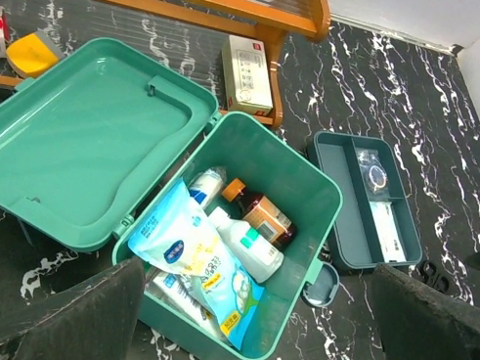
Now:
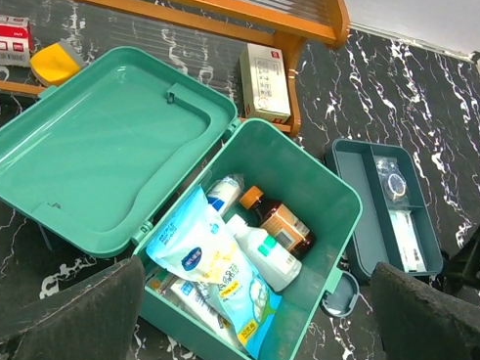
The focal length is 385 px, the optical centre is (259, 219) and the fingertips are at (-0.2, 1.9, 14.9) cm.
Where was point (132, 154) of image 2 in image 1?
[113, 146]
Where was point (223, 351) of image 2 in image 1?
[206, 343]
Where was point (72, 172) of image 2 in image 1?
[52, 166]
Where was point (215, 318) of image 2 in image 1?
[198, 310]
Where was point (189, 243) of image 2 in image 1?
[171, 236]
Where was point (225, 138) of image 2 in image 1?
[206, 131]
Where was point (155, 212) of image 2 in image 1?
[137, 205]
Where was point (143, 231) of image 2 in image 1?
[124, 225]
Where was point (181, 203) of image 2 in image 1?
[163, 196]
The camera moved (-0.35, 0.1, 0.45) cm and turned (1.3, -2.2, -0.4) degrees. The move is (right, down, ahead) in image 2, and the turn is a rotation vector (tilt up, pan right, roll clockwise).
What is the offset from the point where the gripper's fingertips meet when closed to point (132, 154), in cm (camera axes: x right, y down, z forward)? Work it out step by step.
Same point in image 1: (113, 146)
Lens distortion: small
With the camera's turn undone = (113, 146) rotated by (-1.3, 2.2, 0.4) degrees = (131, 155)
Disparity in x = 131 − 132 = -1 px, too small to triangulate
Estimated depth ≈ 36.8 cm
Right of the camera ≈ -12.3 cm
Down from the camera ≈ -6.3 cm
Offset = (right, down, depth) − fingertips = (-12.3, -6.3, 36.8) − (-0.2, 1.9, 14.9) = (-12.1, -8.2, 21.9) cm
Between the fingers? no
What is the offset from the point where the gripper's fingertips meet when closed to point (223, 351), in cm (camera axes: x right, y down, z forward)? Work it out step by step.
Same point in image 1: (206, 343)
Lens distortion: small
With the camera's turn undone = (206, 343) rotated by (-1.3, 2.2, 0.4) degrees = (220, 352)
Disparity in x = 220 − 223 = -3 px, too small to triangulate
Estimated depth ≈ 32.1 cm
Right of the camera = (x − centre x) × depth / focal length = (223 − 259) × 32.1 / 385 = -3.0 cm
Down from the camera = (y − centre y) × depth / focal length = (351 − 219) × 32.1 / 385 = 11.0 cm
Offset = (right, down, depth) − fingertips = (-3.0, 11.0, 32.1) − (-0.2, 1.9, 14.9) = (-2.8, 9.1, 17.2) cm
Between the fingers? no
